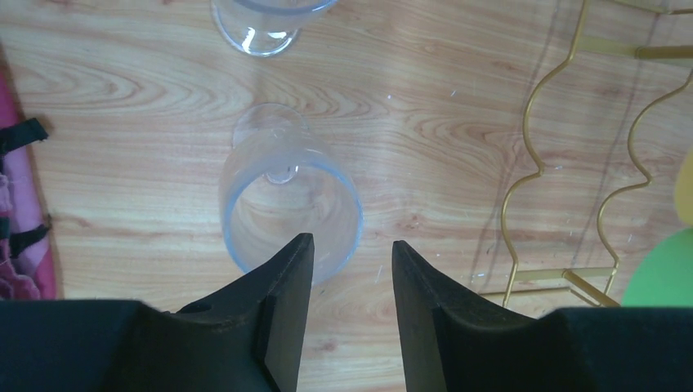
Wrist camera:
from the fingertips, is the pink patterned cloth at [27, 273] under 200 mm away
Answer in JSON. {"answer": false}
